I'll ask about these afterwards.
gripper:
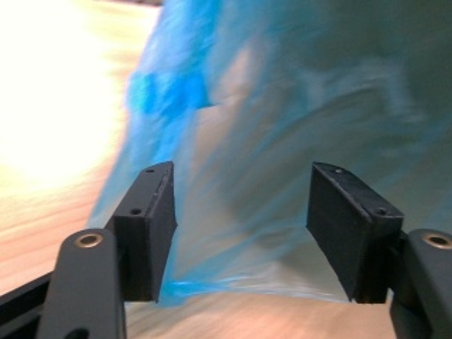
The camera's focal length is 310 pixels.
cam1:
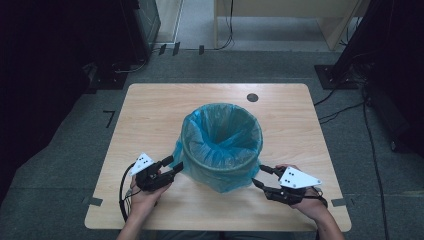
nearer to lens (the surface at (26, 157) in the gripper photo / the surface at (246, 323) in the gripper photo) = surface at (246, 323) in the gripper photo
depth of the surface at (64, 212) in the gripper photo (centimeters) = 15.7
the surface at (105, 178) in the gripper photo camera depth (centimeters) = 18.3
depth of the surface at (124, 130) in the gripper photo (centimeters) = 22.3
